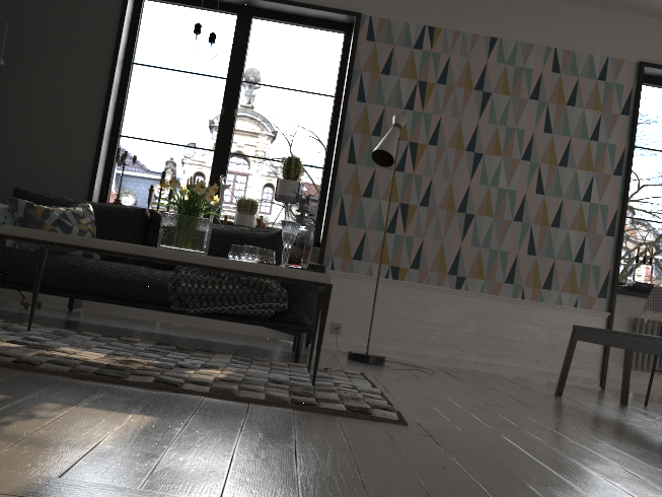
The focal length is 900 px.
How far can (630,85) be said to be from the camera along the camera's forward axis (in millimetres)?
7089

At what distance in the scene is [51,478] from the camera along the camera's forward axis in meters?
1.76

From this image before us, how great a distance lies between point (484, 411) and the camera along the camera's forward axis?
13.5 ft

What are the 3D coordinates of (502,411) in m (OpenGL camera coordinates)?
(0.81, -0.77, -4.24)

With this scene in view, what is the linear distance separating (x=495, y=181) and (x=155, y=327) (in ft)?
9.24

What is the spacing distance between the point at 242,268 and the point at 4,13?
13.3 ft

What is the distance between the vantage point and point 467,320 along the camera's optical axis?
6.94m

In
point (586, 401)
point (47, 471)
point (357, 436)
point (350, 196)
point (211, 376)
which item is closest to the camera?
point (47, 471)

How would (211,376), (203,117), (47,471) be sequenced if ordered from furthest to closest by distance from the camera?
(203,117)
(211,376)
(47,471)

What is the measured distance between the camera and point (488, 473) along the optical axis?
2520 mm

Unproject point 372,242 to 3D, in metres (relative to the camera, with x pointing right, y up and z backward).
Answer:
(0.32, 0.04, -6.93)

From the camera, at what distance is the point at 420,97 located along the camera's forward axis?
7.00 m

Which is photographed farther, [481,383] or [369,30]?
[369,30]

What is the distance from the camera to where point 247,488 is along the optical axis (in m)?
1.92

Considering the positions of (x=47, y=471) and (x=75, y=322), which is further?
(x=75, y=322)

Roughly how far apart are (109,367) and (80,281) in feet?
5.73

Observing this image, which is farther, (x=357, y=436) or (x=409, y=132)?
(x=409, y=132)

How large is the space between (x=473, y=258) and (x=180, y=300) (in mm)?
2711

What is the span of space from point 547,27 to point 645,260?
2.01 metres

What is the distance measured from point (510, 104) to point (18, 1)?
153 inches

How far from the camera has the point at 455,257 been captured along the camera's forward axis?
6959 mm

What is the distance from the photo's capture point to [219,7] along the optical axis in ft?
23.4

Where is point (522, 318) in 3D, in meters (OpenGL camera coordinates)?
(1.49, -0.55, -6.97)
